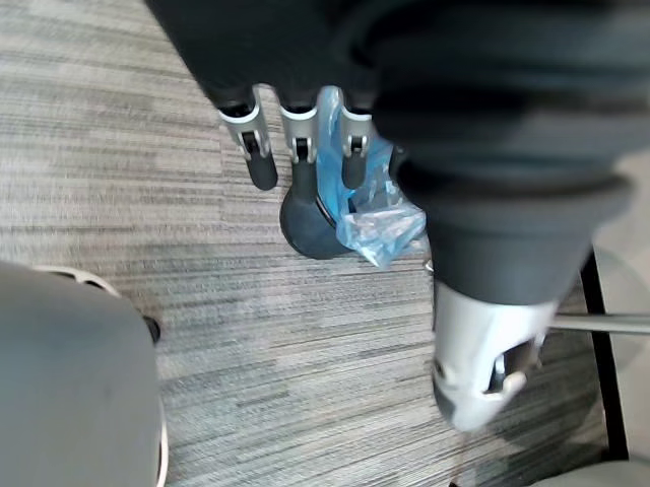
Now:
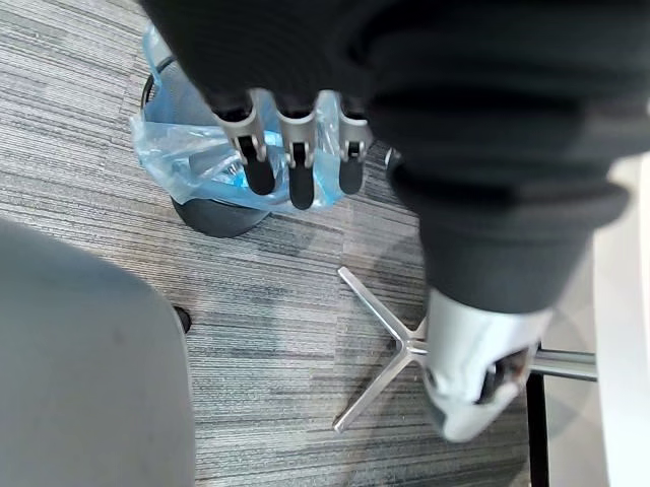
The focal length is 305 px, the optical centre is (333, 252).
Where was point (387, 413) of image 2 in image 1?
hidden
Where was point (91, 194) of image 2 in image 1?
[224, 247]
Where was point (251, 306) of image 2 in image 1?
[364, 313]
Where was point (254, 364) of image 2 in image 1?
[378, 361]
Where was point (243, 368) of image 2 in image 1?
[371, 366]
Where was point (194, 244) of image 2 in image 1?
[310, 270]
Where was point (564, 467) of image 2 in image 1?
[634, 392]
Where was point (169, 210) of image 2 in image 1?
[284, 245]
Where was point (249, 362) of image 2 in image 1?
[374, 360]
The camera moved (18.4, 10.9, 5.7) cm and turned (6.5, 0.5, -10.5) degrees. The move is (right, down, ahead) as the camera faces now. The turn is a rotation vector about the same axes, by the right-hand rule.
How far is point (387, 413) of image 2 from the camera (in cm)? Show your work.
In image 1: hidden, so can't triangulate
Depth by eye ≈ 65.7 cm
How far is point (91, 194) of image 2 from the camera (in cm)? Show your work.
In image 1: (224, 247)
Lens distortion: small
With the camera's turn undone = (224, 247) rotated by (-6.5, -0.5, 10.5) degrees = (220, 261)
Parallax in x = 220 − 91 = 129 px
Pixels from centre = 220 − 333 = -113 px
Depth = (focal length × move right − pixels from centre × move ahead) / parallax = (305 × 18.4 − (-113) × 5.7) / 129 = (5612 − (-644.1)) / 129 = 6256.1 / 129 = 48.5 cm
